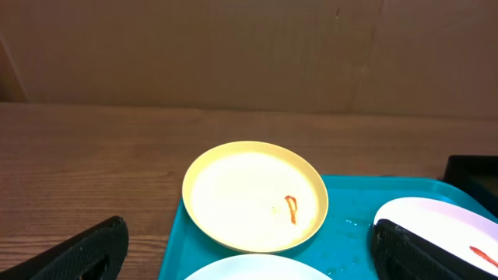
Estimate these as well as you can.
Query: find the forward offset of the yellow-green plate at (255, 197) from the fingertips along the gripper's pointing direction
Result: ~7.9 inches.
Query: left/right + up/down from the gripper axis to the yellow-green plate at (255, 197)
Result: Right 0.3 inches / down 5.7 inches.
